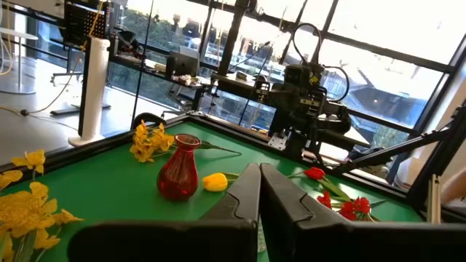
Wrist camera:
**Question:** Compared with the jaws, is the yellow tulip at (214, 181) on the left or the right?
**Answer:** left

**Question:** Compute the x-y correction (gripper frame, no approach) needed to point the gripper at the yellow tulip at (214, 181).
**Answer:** left by 0.048 m, down by 0.171 m

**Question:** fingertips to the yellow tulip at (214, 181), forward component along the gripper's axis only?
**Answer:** 0.277 m

